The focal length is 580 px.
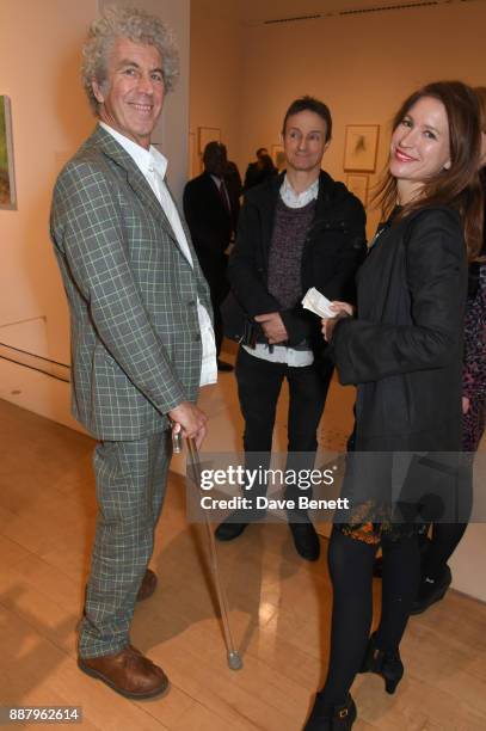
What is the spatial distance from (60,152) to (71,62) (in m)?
0.41

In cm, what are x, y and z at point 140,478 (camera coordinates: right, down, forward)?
(-29, 32, 165)

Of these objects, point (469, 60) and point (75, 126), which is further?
point (469, 60)

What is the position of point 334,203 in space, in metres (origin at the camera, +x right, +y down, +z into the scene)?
(0.33, -0.58, 2.10)

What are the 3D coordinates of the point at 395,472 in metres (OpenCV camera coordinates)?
(0.37, 0.26, 1.42)

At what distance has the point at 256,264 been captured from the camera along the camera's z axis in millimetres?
2213

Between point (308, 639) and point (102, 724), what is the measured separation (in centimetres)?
72

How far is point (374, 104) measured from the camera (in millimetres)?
6691

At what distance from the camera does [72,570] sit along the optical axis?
2.28 m

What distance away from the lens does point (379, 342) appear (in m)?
1.31

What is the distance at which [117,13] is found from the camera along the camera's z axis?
142 cm

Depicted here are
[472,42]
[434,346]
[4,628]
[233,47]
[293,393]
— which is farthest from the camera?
[233,47]

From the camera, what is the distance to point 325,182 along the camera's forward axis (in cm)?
216

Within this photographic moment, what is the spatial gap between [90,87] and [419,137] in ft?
2.72

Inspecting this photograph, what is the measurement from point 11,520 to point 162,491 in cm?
105

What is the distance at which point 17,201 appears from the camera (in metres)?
3.23

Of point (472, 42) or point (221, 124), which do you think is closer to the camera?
point (472, 42)

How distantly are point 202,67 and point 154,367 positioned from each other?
21.8 ft

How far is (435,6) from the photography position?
6078 millimetres

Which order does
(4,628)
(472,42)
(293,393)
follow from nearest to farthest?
1. (4,628)
2. (293,393)
3. (472,42)

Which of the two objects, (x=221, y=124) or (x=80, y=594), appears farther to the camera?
(x=221, y=124)

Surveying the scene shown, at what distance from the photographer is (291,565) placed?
7.75ft

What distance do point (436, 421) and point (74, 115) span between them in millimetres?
2314
